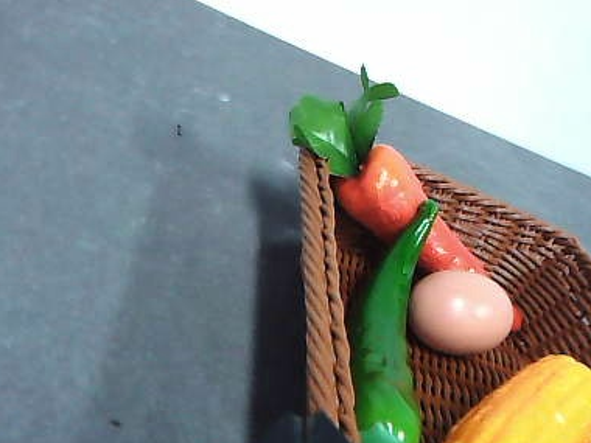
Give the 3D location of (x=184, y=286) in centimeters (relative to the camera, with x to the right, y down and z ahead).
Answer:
(-5.4, 3.2, 34.2)

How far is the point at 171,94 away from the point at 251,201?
0.125 m

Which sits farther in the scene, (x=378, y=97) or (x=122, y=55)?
(x=122, y=55)

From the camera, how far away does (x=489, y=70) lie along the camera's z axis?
765mm

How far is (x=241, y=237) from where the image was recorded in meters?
0.400

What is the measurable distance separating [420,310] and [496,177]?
0.372m

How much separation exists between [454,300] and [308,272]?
102mm

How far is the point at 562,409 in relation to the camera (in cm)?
28.4

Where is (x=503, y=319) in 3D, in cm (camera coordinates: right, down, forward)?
(10.6, 5.0, 35.7)

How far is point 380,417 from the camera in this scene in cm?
25.7

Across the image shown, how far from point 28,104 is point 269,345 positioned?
8.09 inches

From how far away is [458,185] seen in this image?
43.3cm

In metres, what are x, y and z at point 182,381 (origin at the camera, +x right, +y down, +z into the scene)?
(-0.047, 0.067, 0.291)

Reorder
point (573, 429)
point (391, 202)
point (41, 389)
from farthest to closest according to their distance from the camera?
point (391, 202), point (573, 429), point (41, 389)

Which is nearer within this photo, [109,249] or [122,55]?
[109,249]

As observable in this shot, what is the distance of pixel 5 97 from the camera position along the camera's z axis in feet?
1.346

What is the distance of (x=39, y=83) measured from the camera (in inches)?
17.35

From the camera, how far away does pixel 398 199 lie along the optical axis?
1.227 feet

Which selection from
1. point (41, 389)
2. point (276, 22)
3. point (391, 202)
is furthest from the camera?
point (276, 22)

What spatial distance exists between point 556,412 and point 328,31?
20.98 inches

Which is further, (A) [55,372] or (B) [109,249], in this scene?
(B) [109,249]

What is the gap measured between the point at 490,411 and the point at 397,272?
0.093 m

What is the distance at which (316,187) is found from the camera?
34.0 centimetres
